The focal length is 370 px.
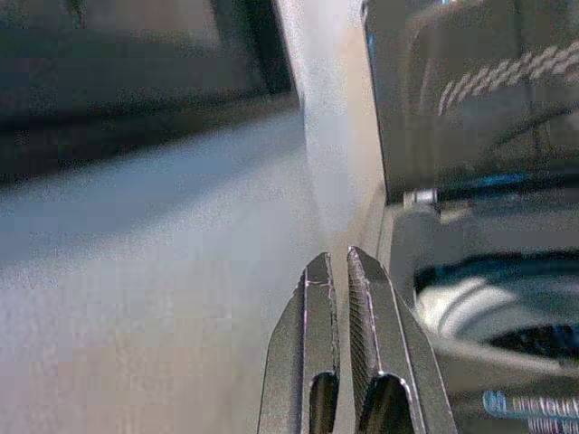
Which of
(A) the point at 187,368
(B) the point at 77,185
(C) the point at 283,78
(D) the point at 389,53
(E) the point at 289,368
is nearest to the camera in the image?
(E) the point at 289,368

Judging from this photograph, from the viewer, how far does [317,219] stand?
0.759m

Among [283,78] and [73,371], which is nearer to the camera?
[73,371]

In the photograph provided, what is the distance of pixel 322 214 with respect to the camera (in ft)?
2.534

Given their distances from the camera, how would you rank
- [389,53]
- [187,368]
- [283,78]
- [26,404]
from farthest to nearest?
[283,78], [389,53], [187,368], [26,404]

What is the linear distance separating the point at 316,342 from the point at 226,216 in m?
0.375

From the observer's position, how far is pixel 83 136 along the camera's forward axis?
275 mm

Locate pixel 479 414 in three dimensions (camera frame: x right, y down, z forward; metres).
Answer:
(0.115, 0.123, 0.224)

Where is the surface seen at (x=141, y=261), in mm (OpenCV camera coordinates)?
(-125, 38, 303)

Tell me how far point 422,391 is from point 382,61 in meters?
0.487

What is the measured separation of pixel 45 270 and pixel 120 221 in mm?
69

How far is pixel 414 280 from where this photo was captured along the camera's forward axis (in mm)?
494

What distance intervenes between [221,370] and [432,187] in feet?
1.196

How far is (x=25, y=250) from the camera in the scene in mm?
223

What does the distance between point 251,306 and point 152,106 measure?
0.258 meters

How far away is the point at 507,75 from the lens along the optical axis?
0.452 metres

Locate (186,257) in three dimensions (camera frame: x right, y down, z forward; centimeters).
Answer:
(-10.3, 4.1, 35.7)

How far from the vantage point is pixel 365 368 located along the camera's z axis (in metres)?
0.070

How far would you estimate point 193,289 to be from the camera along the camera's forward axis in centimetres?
35.8

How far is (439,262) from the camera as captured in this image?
1.675 feet

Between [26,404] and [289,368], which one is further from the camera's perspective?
[26,404]

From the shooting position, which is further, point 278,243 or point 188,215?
point 278,243

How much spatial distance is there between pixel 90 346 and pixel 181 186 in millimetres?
169
